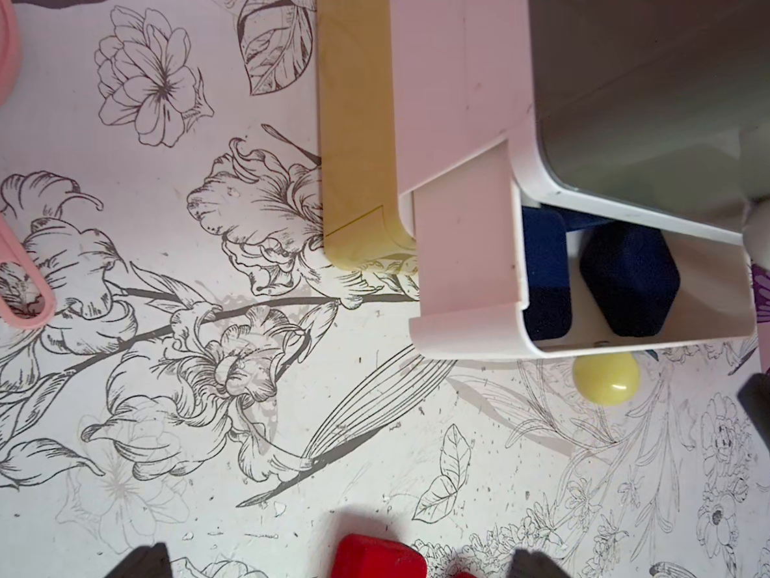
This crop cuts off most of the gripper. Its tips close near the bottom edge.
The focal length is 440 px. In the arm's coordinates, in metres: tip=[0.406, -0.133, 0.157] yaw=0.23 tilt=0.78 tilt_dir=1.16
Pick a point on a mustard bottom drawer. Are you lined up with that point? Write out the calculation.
Mustard bottom drawer: pixel (349, 112)
Going straight down, the gripper lands at: (197, 468)
Error right in the image ~ 0.062 m
Error up in the image ~ 0.171 m
Image right, in the arm's axes = (cos(yaw), sin(yaw)) = (cos(0.23), sin(0.23)) = (0.974, 0.228)
Image up, in the arm's axes = (-sin(yaw), cos(yaw)) = (-0.228, 0.974)
Move = error right * image right + error up * image up = 0.062 * (0.974, 0.228) + 0.171 * (-0.228, 0.974) = (0.021, 0.181) m
Goal = tip + move = (0.406, -0.133) + (0.021, 0.181) = (0.427, 0.048) m
Length of the move = sqrt(0.021**2 + 0.181**2) = 0.182 m
Lined up (within 0.02 m)? 0.182 >= 0.02, so no
